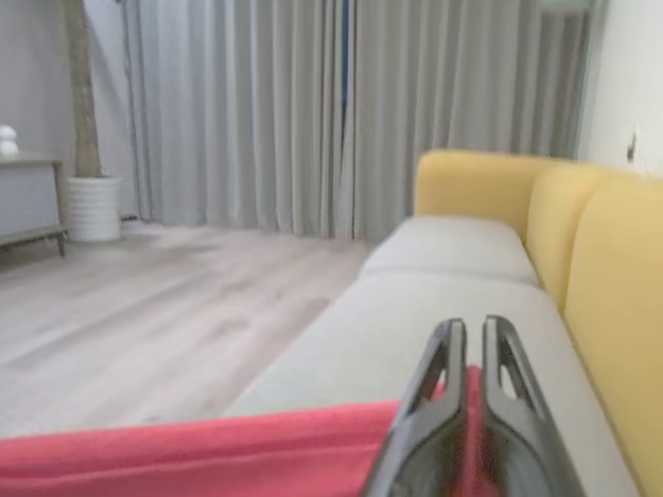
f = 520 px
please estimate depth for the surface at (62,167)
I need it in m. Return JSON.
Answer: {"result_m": 2.97}
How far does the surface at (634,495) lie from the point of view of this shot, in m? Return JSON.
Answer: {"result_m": 0.51}
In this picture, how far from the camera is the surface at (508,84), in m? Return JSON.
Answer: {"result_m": 3.26}
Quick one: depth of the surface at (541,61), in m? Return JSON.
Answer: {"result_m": 3.18}
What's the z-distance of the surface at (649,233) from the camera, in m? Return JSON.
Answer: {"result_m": 0.74}
